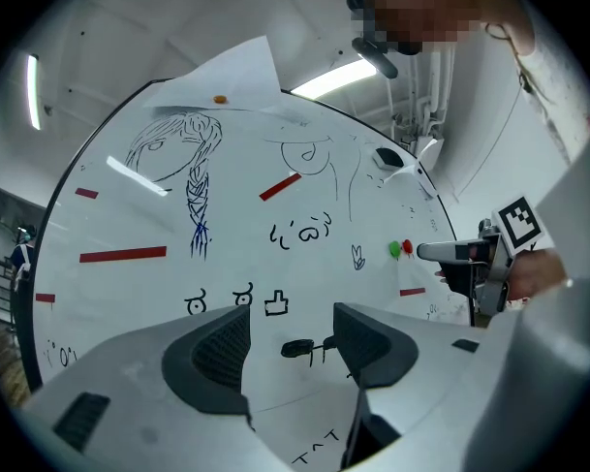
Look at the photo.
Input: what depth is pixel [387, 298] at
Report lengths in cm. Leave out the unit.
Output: 19.8
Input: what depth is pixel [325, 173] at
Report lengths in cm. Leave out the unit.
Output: 24.6
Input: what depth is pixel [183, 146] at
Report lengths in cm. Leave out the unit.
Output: 16.5
